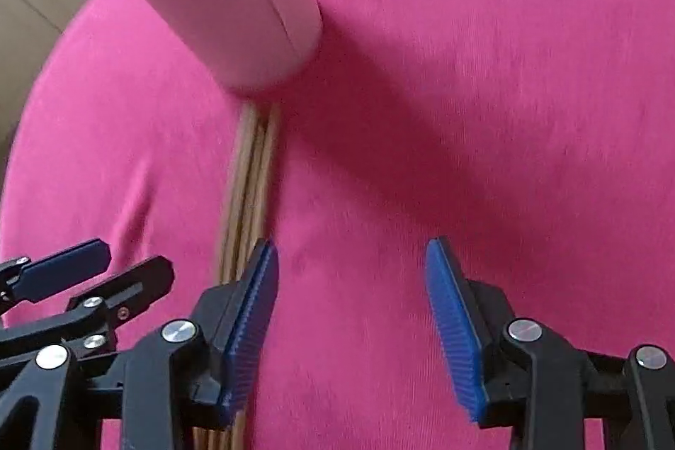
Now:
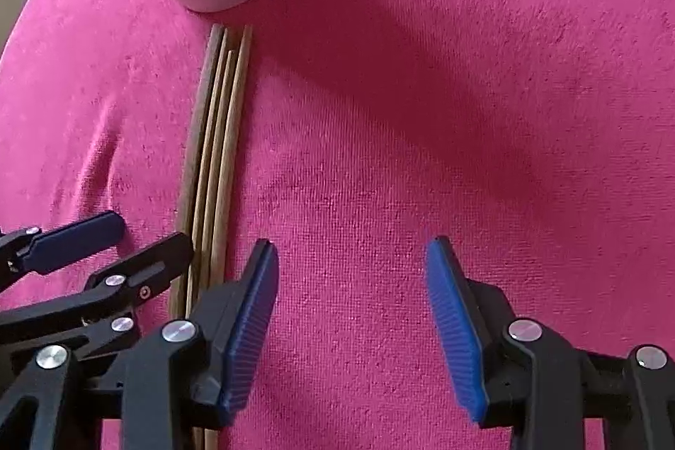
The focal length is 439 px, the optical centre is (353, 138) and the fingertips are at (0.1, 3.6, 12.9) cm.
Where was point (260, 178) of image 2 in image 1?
[290, 245]
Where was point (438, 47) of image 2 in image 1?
[445, 136]
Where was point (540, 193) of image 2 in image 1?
[529, 264]
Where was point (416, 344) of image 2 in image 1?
[421, 385]
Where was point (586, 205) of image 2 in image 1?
[568, 273]
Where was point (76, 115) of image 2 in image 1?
[110, 171]
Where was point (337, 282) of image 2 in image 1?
[355, 335]
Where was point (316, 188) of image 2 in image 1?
[339, 257]
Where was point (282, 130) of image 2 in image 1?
[309, 204]
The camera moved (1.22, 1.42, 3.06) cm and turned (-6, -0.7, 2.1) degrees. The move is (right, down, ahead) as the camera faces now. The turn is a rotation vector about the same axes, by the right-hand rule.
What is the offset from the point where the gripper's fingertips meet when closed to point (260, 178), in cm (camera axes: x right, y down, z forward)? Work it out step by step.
In image 1: (290, 245)
Lens distortion: small
Corrected for the turn = (290, 245) rotated by (6, 0.7, -2.1) degrees = (300, 199)
Disparity in x = 300 - 260 = 40 px
Pixels from centre = 300 - 353 = -53 px
Depth = (focal length · move right - pixels from centre · move ahead) / disparity = (439 · 1.22 - (-53) · 3.06) / 40 = (535.58 - (-162.18)) / 40 = 697.76 / 40 = 17.4 cm
Right of the camera = (x - centre x) · depth / focal length = (260 - 353) · 17.4 / 439 = -3.7 cm
Down from the camera = (y - centre y) · depth / focal length = (178 - 138) · 17.4 / 439 = 1.6 cm
Offset = (right, down, depth) - fingertips = (-3.7, 1.6, 17.4) - (0.1, 3.6, 12.9) = (-3.8, -2.0, 4.5) cm
Between the fingers? no
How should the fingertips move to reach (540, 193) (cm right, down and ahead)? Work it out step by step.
In image 1: (529, 264)
Lens distortion: too large to triangulate
Estimated depth ≈ 15.4 cm
Right of the camera ≈ 7.1 cm
Down from the camera ≈ 2.0 cm
Offset = (right, down, depth) - fingertips = (7.1, 2.0, 15.4) - (0.1, 3.6, 12.9) = (7.0, -1.6, 2.5) cm
Between the fingers? no
